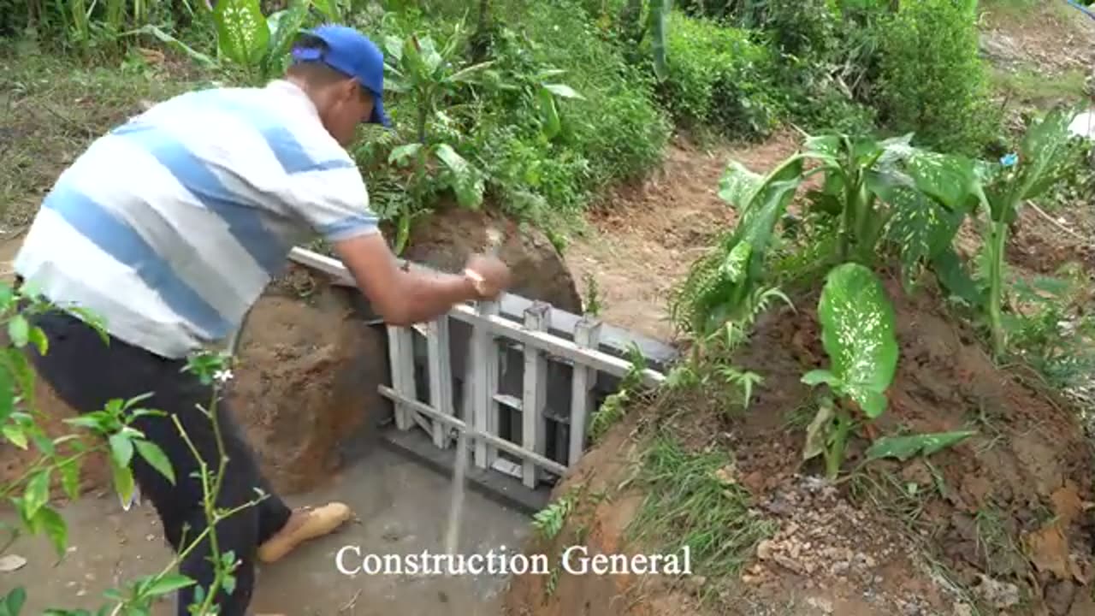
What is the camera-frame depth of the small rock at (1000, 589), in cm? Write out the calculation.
Opposite edges: (975, 586), (1019, 600)
Real size across the view ≈ 10.9 cm
Size in pixels = √((1019 - 975)² + (600 - 586)²) = 46 px
Focal length ≈ 1000 px
Distance from the camera = focal length × real size / size in pixels = 1000 × 10.9 / 46 = 237.0 cm
